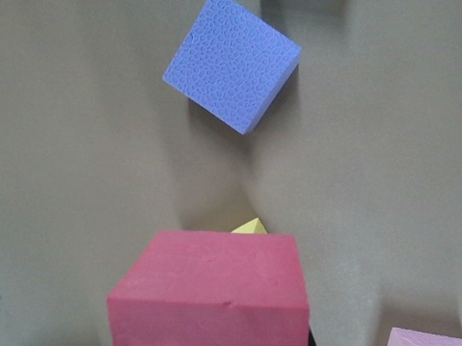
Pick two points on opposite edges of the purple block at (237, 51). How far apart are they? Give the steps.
True span ≈ 6.0 cm
Opposite edges: (200, 105), (261, 19)
Span in pixels = √((261 − 200)² + (105 − 19)²) = 105 px
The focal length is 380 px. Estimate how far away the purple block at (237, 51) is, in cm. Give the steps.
Depth = focal length × true span / span in pixels = 380 × 6.0 / 105 = 21.7 cm
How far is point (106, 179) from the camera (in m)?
0.31
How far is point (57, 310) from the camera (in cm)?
34.4
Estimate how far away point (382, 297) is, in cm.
30.5
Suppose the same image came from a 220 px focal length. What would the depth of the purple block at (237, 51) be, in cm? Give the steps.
Depth = focal length × true span / span in pixels = 220 × 6.0 / 105 = 12.6 cm
